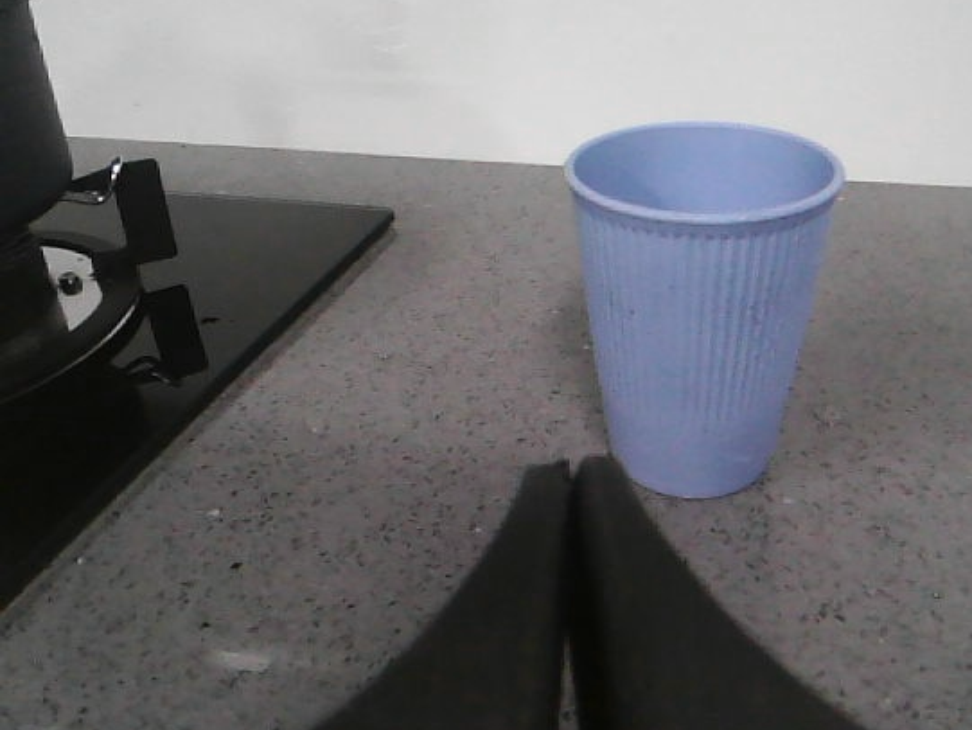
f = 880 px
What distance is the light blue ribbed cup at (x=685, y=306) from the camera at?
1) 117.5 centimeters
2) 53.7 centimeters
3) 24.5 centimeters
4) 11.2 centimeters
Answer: 3)
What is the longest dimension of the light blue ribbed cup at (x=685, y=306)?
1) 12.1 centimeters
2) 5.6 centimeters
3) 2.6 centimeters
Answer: 1)
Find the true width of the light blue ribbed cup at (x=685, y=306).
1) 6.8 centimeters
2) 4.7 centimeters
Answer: 1)
